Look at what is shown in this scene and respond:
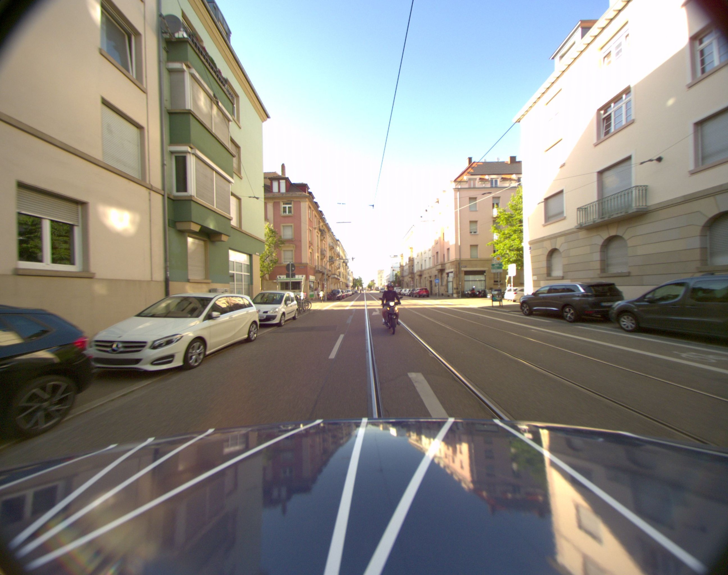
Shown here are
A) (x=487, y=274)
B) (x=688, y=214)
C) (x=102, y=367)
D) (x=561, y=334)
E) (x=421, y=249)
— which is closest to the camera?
(x=102, y=367)

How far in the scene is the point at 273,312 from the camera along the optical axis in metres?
10.9

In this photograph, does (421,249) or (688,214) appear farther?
(421,249)

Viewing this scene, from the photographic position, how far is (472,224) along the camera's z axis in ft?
114

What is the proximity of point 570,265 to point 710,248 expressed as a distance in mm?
6020

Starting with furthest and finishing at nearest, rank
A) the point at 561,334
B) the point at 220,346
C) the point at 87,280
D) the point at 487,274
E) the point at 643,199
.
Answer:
the point at 487,274 > the point at 643,199 > the point at 561,334 > the point at 87,280 > the point at 220,346

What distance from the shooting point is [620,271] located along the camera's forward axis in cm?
1266

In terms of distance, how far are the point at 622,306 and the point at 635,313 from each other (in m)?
0.41

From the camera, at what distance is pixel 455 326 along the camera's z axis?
10307 mm

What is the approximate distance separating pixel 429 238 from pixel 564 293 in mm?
38631

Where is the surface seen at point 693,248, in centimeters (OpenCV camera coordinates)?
(1228, -156, 956)

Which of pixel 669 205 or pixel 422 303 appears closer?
pixel 669 205

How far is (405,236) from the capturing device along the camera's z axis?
78.7m

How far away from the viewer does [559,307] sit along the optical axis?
444 inches

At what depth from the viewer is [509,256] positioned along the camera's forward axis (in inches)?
1181

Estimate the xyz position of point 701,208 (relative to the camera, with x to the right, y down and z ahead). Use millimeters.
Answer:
(12218, -2987, 9294)

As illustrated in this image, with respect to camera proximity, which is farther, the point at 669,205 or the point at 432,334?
the point at 669,205

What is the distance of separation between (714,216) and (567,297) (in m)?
5.11

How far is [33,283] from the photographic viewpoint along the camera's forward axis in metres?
5.90

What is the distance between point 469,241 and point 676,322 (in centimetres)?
2898

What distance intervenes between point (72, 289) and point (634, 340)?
608 inches

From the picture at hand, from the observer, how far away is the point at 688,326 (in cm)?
670

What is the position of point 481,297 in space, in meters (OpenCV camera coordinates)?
(14.43, 0.88, 31.77)
